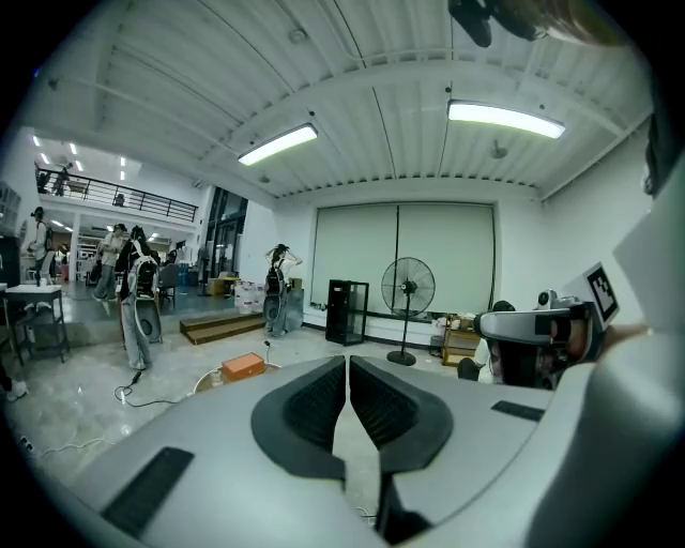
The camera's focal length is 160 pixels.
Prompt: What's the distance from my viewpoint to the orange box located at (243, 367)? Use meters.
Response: Approximately 0.828 m.

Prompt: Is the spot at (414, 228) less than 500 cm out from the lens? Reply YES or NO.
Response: YES

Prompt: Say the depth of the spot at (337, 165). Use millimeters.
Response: 2327 mm or so.

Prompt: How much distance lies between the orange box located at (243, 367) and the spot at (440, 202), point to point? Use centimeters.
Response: Around 344.8 cm, point to point.

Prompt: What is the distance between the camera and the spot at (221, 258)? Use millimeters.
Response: It's 5161 mm away.

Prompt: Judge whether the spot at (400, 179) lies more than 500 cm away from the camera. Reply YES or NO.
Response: NO

